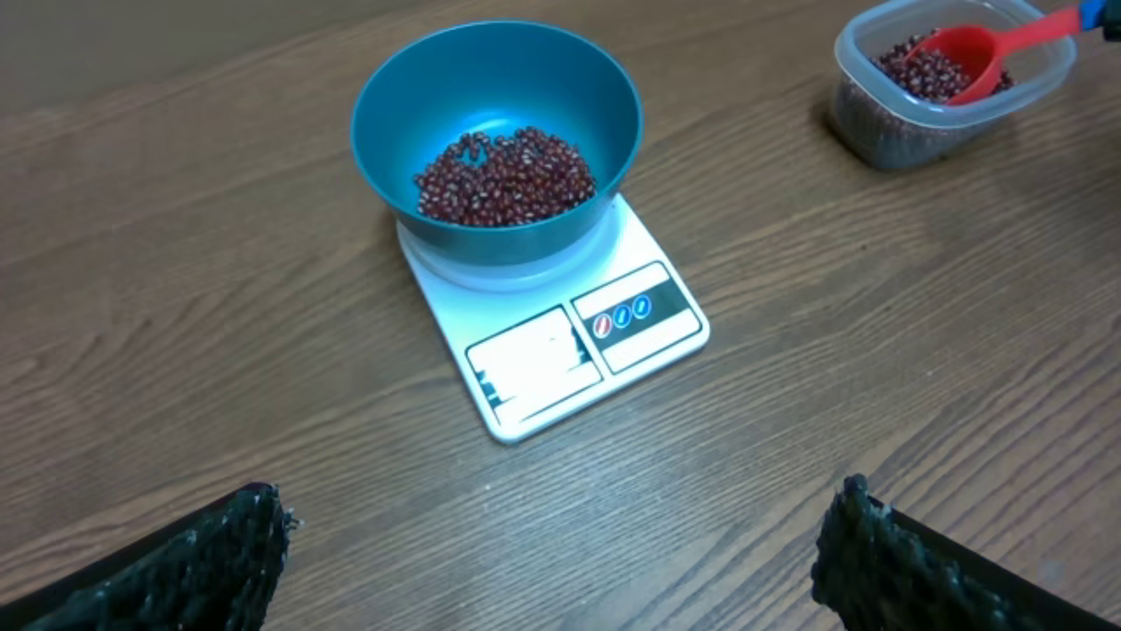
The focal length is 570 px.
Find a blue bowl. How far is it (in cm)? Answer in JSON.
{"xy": [493, 77], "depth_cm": 38.9}
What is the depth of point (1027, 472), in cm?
33.4
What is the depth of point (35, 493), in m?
0.327
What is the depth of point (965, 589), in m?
0.066
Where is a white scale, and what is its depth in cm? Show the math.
Pixel: (563, 325)
Opposite edges: (446, 338), (650, 237)
Apparent size = √((650 - 446)² + (338 - 237)²) = 228 px
Physical size ≈ 15.0 cm
Distance = focal length × physical size / apparent size = 570 × 15.0 / 228 = 37.5 cm
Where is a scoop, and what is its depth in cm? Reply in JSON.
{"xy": [974, 46], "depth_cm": 40.2}
